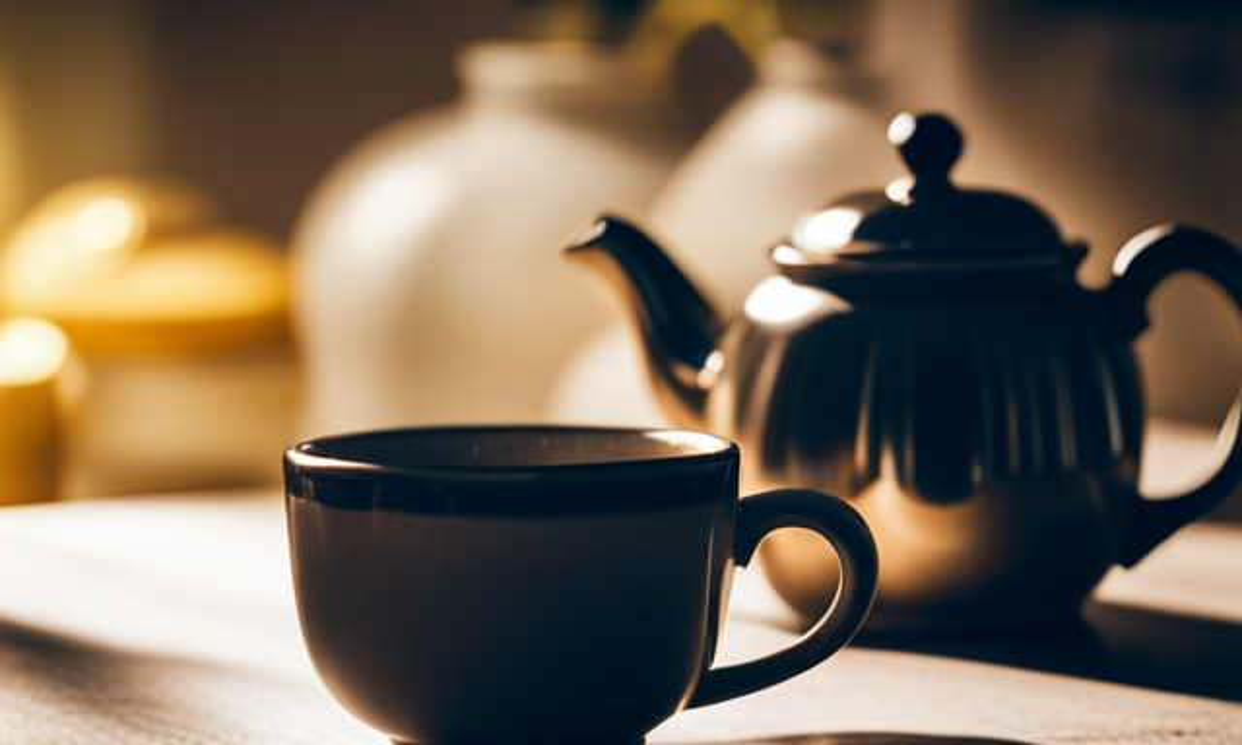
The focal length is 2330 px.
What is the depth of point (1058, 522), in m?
0.593
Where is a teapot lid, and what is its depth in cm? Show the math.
Pixel: (924, 224)
Edges: (773, 251), (1083, 247)
Span in the image = √((1083 − 773)² + (251 − 247)²) = 310 px
True span ≈ 8.1 cm
Distance = focal length × true span ÷ span in the image = 2330 × 8.1 ÷ 310 = 60.9 cm
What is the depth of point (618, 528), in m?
0.459
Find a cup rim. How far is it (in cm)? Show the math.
Pixel: (348, 464)
Edges: (286, 456), (736, 445)
Span in the image = √((736 − 286)² + (456 − 445)²) = 450 px
True span ≈ 9.3 cm
Distance = focal length × true span ÷ span in the image = 2330 × 9.3 ÷ 450 = 48.2 cm
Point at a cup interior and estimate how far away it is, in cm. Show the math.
Pixel: (511, 447)
Edges: (297, 451), (728, 443)
Span in the image = √((728 − 297)² + (451 − 443)²) = 431 px
True span ≈ 9.7 cm
Distance = focal length × true span ÷ span in the image = 2330 × 9.7 ÷ 431 = 52.4 cm
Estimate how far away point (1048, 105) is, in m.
0.933
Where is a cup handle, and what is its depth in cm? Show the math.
Pixel: (837, 614)
Edges: (759, 689), (835, 499)
Span in the image = √((835 − 759)² + (689 − 499)²) = 205 px
True span ≈ 4.3 cm
Distance = focal length × true span ÷ span in the image = 2330 × 4.3 ÷ 205 = 48.9 cm
